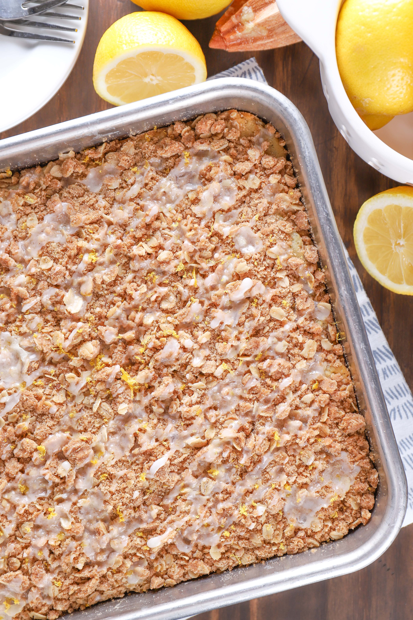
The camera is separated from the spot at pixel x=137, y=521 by 42cm.
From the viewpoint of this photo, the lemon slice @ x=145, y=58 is 41cm away.
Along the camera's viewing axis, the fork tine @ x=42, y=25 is 43cm out.
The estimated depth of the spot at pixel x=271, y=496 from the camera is 42cm.
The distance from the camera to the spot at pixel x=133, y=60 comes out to 41cm.
